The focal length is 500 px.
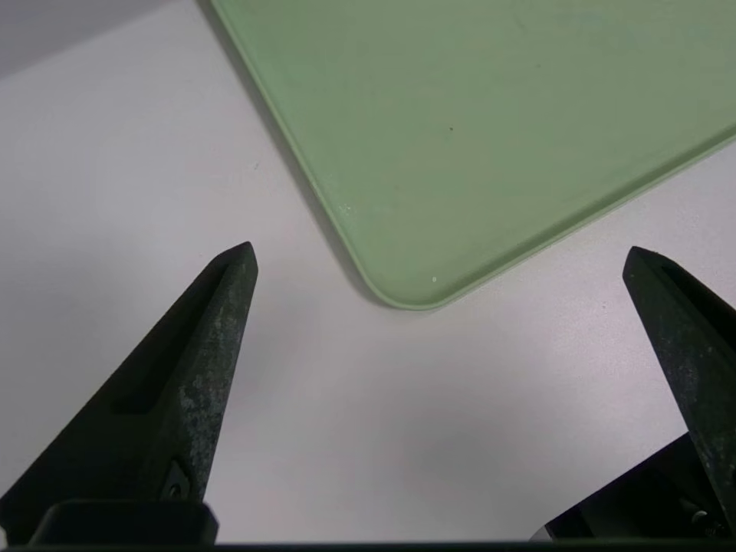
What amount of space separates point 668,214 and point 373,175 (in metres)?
0.184

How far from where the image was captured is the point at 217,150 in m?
0.287

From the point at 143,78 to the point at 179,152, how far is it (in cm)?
4.7

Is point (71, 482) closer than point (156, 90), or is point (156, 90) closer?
point (71, 482)

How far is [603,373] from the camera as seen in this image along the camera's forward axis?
0.284m

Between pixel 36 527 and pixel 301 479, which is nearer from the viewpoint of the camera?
pixel 36 527

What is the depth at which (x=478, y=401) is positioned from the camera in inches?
11.06

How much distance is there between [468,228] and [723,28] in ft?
0.715

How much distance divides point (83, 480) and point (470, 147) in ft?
0.871

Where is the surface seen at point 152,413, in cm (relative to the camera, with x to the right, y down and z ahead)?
(-3.2, 2.1, 7.6)

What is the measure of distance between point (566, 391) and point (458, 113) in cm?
17.7

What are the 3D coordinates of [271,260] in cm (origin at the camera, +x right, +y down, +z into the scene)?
(-5.4, -0.9, 28.3)

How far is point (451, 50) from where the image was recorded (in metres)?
0.295

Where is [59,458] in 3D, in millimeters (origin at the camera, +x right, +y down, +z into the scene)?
(-42, 25, 70)

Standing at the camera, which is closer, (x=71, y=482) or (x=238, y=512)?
(x=71, y=482)

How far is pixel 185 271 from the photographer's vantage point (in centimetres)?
28.1

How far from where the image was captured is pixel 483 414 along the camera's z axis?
0.281m

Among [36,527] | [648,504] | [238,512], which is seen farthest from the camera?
[648,504]

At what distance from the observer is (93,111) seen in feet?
0.938

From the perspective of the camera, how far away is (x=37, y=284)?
278 millimetres

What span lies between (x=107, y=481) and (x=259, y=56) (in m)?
0.274

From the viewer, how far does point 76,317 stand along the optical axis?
0.910ft

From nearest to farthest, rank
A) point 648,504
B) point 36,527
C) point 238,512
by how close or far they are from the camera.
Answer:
point 36,527, point 238,512, point 648,504
